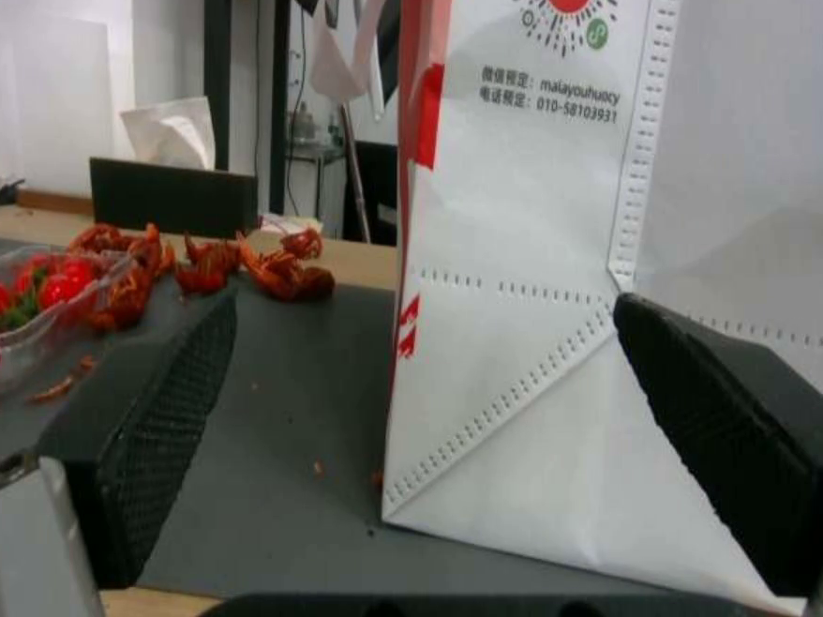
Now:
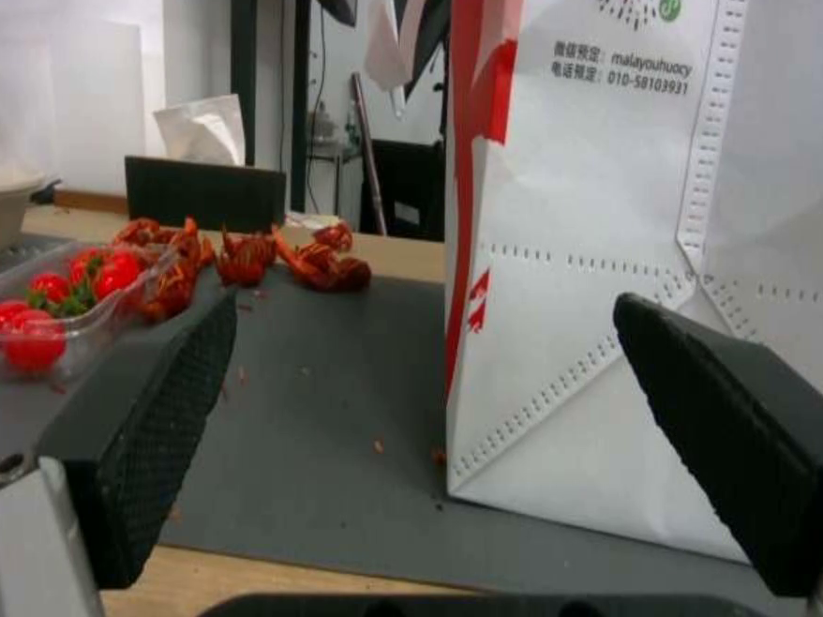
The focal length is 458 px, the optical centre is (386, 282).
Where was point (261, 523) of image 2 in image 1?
[186, 553]
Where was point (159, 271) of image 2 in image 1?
[111, 280]
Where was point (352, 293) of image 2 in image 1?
[314, 303]
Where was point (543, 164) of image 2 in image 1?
[473, 189]
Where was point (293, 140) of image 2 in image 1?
[272, 141]
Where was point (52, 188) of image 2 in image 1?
[14, 188]
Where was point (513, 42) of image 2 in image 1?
[440, 66]
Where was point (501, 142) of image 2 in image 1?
[430, 168]
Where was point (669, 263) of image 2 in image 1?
[601, 290]
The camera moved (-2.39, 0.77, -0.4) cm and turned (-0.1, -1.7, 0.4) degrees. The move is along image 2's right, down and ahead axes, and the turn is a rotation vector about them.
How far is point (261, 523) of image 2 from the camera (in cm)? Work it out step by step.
In image 1: (186, 553)
Lens distortion: small, but non-square pixels can throw off triangulation
Depth by eye ≈ 20.3 cm
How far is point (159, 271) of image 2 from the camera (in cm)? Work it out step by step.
In image 1: (111, 280)
Lens distortion: small
With the camera's turn undone = (111, 280) rotated by (0.1, 1.7, -0.4) degrees = (129, 281)
Parallax in x = 129 − 159 = -30 px
Pixels from centre = 129 − 386 = -257 px
Depth = (focal length × move right − pixels from centre × move ahead) ÷ parallax = (458 × (-2.39) − (-257) × (-0.4)) ÷ (-30) = (-1094.62 − 102.8) ÷ (-30) = -1197.42 ÷ (-30) = 39.9 cm
